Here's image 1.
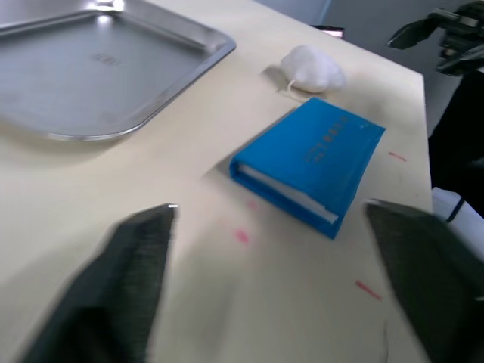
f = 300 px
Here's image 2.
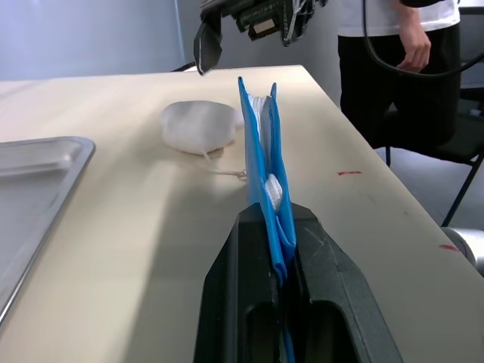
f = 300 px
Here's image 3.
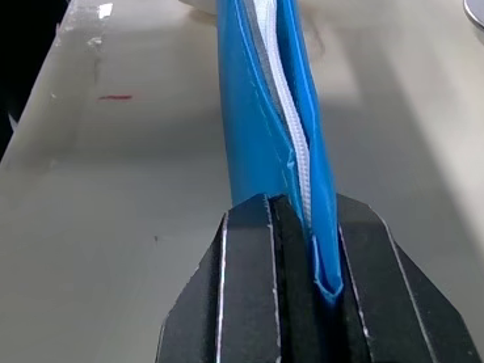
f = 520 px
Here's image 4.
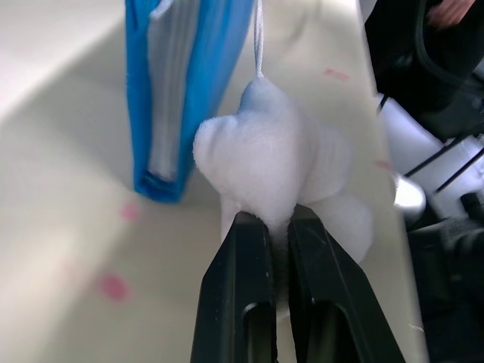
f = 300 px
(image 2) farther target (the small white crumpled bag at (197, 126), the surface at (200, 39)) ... the small white crumpled bag at (197, 126)
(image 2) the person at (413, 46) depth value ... 79.1 cm
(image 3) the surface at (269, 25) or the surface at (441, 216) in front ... the surface at (269, 25)
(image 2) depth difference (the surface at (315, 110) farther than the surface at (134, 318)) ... 25.4 cm
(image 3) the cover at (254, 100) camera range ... 10.9 cm
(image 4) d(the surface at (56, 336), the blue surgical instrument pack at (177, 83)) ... 8.7 cm
